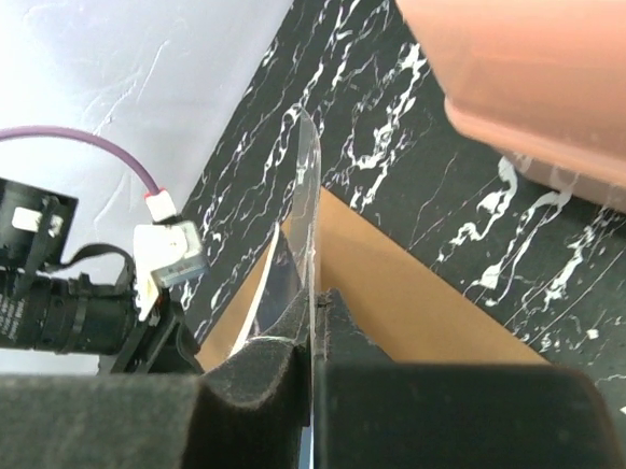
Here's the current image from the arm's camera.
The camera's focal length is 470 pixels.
The depth of pixel <96, 48> is 52.4 centimetres.
Pixel <216, 73> appears at a camera distance of 61.7 centimetres.
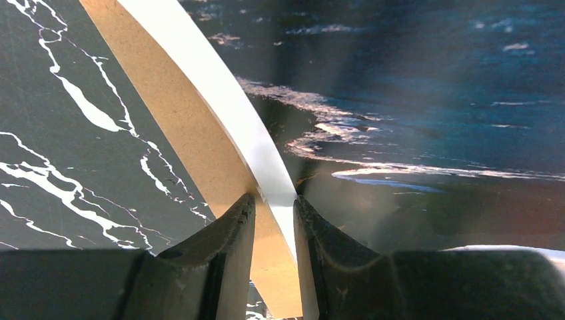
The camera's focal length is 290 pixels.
The depth of pixel <102, 30> is 9.1 centimetres.
Pixel <121, 83> appears at a camera distance of 10.4 centimetres.
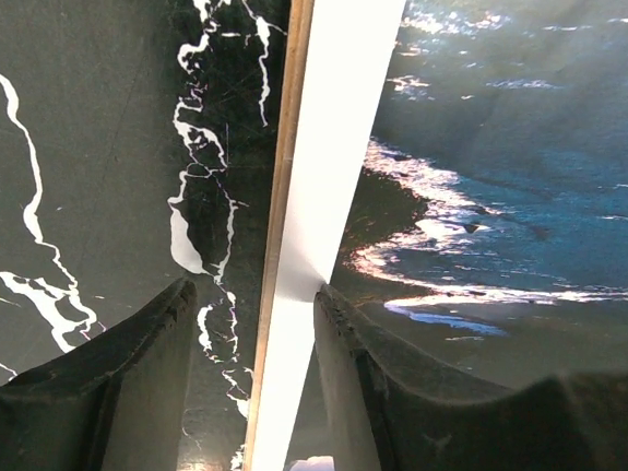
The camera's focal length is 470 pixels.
The depth of pixel <326, 304> is 12.1 centimetres.
Pixel <411, 51> appears at a camera distance of 10.0 centimetres.
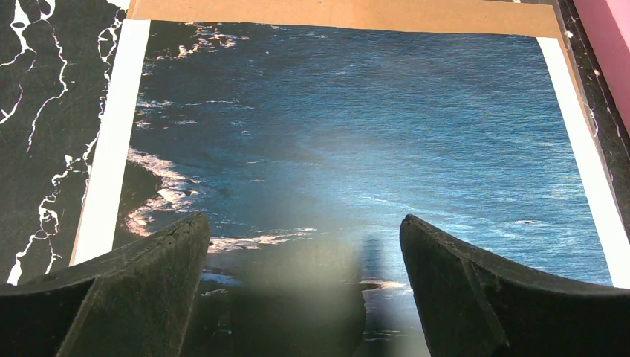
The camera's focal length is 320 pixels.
The depth of pixel <121, 205> is 16.9 centimetres.
Pixel <593, 45> appears at a camera distance of 23.5 centimetres.
